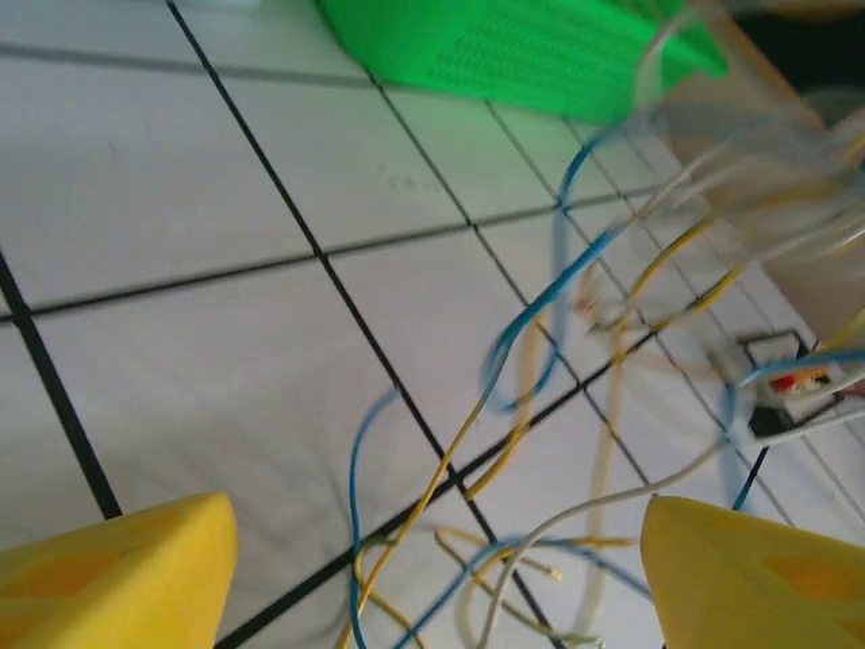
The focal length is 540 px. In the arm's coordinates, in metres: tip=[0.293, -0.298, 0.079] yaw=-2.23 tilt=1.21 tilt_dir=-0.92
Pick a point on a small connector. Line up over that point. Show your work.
Small connector: at (791, 392)
Spot straight below the gripper: (282, 597)
Gap right in the image ≈ 0.328 m
Gap up in the image ≈ 0.159 m
Image right, in the arm's axes = (cos(yaw), sin(yaw)) = (cos(-2.23), sin(-2.23)) = (-0.612, -0.790)
Image up, in the arm's axes = (-sin(yaw), cos(yaw)) = (0.790, -0.612)
Move = gap right * image right + gap up * image up = 0.328 * (-0.612, -0.790) + 0.159 * (0.790, -0.612) = (-0.075, -0.356) m
Goal = tip + move = (0.293, -0.298) + (-0.075, -0.356) = (0.218, -0.654) m
Length of the move = sqrt((-0.075)^2 + (-0.356)^2) = 0.364 m
Lined up to begin with (within 0.02 m)? 0.364 >= 0.02, so no
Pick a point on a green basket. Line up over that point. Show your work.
Green basket: at (541, 56)
Spot straight below the gripper: (282, 597)
Gap right in the image ≈ 0.086 m
Gap up in the image ≈ 0.297 m
Image right, in the arm's axes = (cos(yaw), sin(yaw)) = (cos(-2.23), sin(-2.23)) = (-0.612, -0.790)
Image up, in the arm's axes = (-sin(yaw), cos(yaw)) = (0.790, -0.612)
Move = gap right * image right + gap up * image up = 0.086 * (-0.612, -0.790) + 0.297 * (0.790, -0.612) = (0.182, -0.250) m
Goal = tip + move = (0.293, -0.298) + (0.182, -0.250) = (0.475, -0.548) m
Length of the move = sqrt(0.182^2 + (-0.250)^2) = 0.309 m
Lined up to begin with (within 0.02 m)? 0.309 >= 0.02, so no
